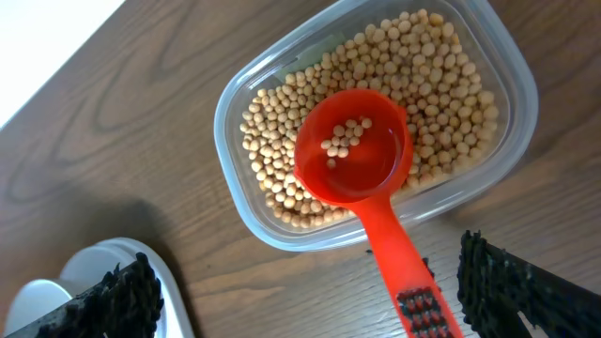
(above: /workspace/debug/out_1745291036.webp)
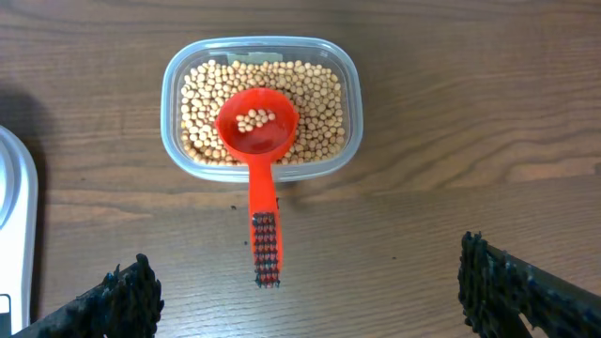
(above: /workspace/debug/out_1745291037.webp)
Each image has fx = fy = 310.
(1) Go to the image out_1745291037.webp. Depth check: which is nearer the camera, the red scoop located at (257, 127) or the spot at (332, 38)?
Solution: the red scoop located at (257, 127)
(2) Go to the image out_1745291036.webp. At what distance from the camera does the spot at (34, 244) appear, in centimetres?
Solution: 39.3 centimeters
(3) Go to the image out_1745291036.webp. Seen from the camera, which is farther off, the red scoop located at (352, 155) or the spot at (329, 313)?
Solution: the spot at (329, 313)
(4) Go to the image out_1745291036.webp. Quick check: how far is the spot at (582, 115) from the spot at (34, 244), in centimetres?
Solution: 56.9 centimeters
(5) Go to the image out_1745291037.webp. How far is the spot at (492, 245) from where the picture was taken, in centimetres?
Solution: 31.0 centimeters
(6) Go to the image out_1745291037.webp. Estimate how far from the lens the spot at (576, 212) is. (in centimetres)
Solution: 32.5 centimeters
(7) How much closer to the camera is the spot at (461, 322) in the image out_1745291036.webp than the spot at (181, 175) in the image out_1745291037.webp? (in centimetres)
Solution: 10.5 centimeters
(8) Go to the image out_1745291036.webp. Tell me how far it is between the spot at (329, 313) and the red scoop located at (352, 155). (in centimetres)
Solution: 12.8 centimeters
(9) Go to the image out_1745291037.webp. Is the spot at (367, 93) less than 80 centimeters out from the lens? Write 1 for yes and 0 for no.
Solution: 1
